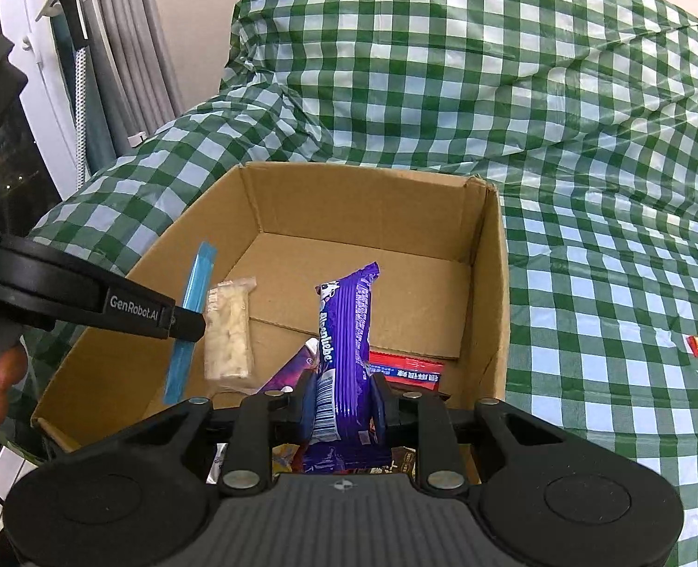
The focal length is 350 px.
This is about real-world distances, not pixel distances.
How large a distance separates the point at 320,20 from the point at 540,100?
0.39 m

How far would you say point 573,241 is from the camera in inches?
16.29

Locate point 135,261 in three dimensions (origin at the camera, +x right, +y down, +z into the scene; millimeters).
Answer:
(-209, -23, 294)

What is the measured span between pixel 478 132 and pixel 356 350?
487 millimetres

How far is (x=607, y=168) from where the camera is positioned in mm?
442

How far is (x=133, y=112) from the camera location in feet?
2.11

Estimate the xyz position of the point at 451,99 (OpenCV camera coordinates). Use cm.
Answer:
(16.5, -29.7, 48.8)

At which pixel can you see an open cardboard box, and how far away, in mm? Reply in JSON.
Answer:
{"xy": [362, 205], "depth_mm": 363}

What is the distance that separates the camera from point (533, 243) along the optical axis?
1.374ft

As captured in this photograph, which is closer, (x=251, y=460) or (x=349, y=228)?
(x=251, y=460)

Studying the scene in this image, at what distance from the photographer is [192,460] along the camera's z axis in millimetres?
65

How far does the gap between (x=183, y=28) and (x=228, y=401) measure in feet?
3.17

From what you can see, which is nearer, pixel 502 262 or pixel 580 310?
pixel 502 262

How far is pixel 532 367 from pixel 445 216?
17.3 cm

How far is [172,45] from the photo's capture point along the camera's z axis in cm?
72.0

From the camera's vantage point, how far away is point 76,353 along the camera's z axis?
0.638 feet

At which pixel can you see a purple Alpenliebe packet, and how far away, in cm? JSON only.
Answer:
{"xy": [345, 339], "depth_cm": 14.4}

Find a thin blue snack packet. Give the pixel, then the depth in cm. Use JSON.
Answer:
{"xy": [180, 366], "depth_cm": 19.2}

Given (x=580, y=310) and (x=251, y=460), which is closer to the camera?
(x=251, y=460)

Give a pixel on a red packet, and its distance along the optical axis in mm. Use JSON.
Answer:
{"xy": [406, 370], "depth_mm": 272}

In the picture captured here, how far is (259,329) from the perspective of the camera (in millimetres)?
327
